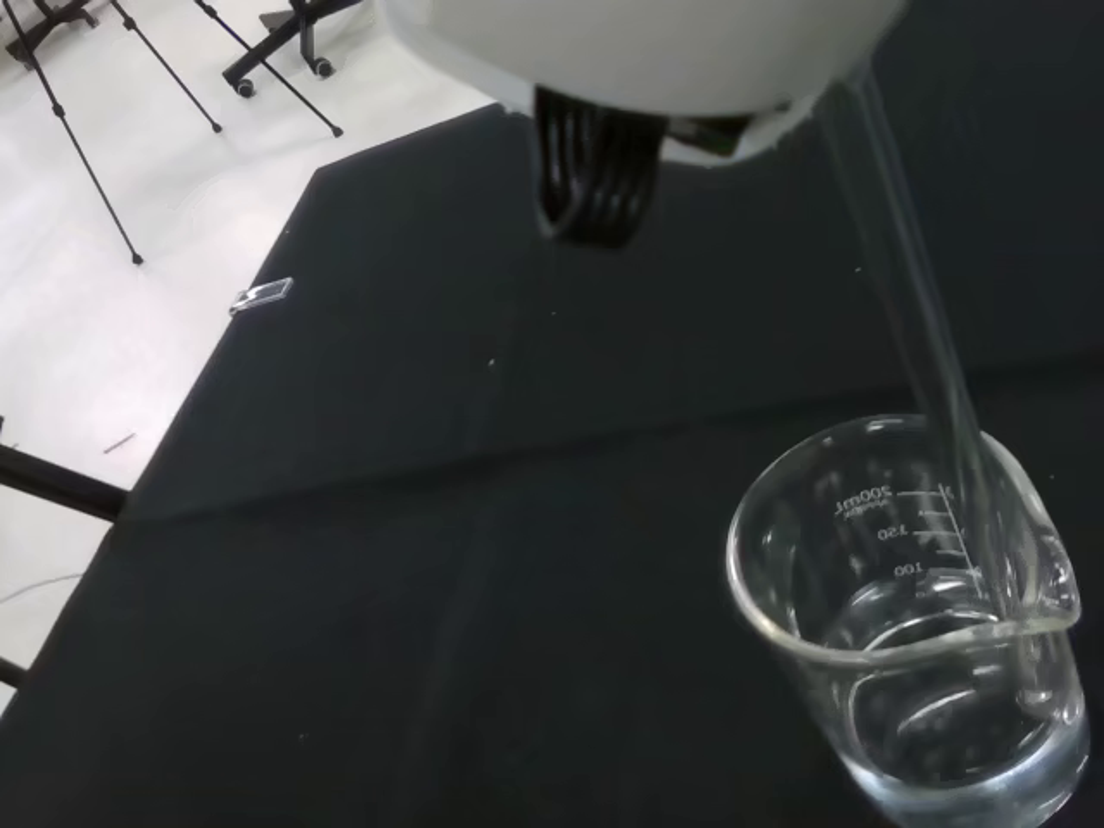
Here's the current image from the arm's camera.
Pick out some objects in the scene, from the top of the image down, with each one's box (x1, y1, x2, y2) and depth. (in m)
1. clear glass beaker: [726, 416, 1088, 828]; 0.285 m
2. black office chair: [0, 445, 128, 688]; 0.583 m

